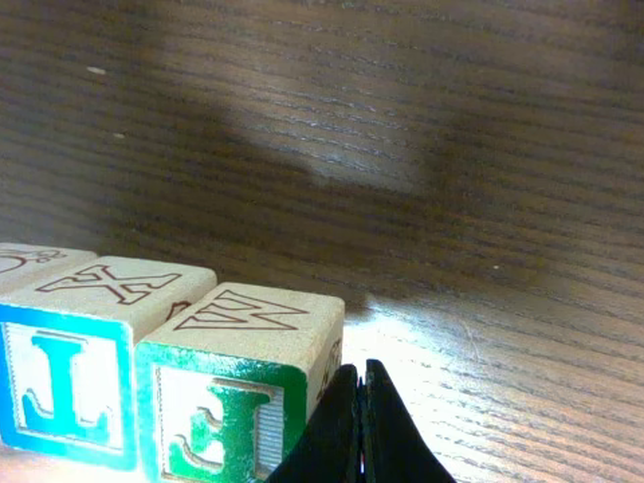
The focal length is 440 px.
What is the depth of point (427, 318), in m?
0.11
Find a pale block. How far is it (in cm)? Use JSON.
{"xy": [66, 326], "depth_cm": 8.5}
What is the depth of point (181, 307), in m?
0.10
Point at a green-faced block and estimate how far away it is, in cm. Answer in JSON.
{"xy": [239, 361], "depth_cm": 8.0}
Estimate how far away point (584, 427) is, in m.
0.11
